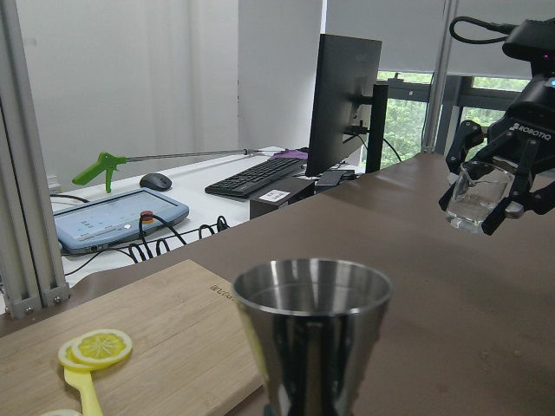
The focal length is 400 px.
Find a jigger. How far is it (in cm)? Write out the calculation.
Position in the image: (301, 361)
Opposite edges: (247, 337), (378, 337)
Span in the image = 378 - 247 = 131 px
Real span: about 4.5 cm
Distance = focal length * real span / span in the image = 400 * 4.5 / 131 = 13.7 cm
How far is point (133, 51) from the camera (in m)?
2.519
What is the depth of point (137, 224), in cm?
92.4
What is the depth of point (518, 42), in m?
0.440
